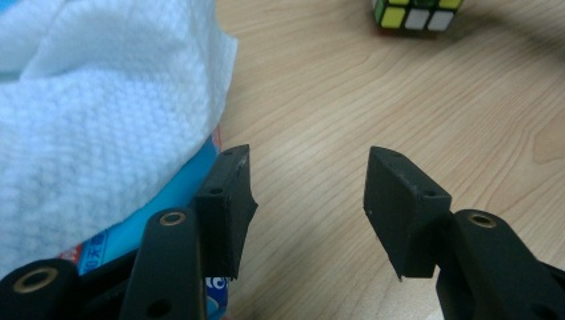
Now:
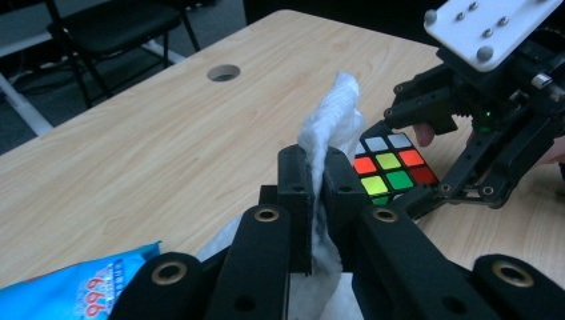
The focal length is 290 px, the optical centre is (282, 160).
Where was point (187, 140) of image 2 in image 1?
out of view
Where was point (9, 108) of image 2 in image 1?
out of view
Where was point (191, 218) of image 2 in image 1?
[233, 19]
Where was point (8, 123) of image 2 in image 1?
out of view
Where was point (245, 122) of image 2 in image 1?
out of view
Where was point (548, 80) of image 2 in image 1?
out of view
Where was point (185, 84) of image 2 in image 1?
out of view
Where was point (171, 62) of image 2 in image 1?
out of view
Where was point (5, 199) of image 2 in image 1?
out of view
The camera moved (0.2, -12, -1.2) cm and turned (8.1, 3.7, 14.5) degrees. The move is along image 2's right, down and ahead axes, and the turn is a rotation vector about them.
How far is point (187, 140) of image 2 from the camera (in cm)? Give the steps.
Match in image 1: out of view, so can't triangulate
Estimated depth ≈ 33.5 cm
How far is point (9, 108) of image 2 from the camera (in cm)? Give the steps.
Match in image 1: out of view, so can't triangulate
Estimated depth ≈ 140.9 cm
